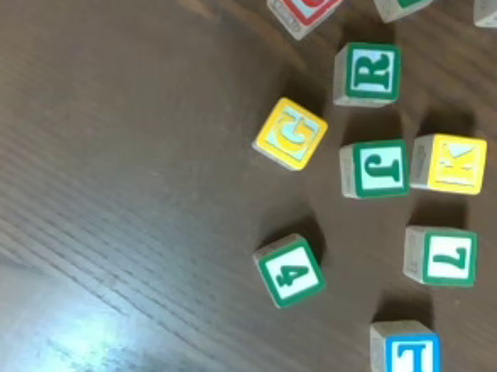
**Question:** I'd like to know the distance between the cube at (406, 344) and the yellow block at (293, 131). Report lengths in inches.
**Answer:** From the cube at (406, 344) to the yellow block at (293, 131) it is 5.2 inches.

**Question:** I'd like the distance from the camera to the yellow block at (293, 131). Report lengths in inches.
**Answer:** The estimated depth of the yellow block at (293, 131) from the camera is 11.7 inches.

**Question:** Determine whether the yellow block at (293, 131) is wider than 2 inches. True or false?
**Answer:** false

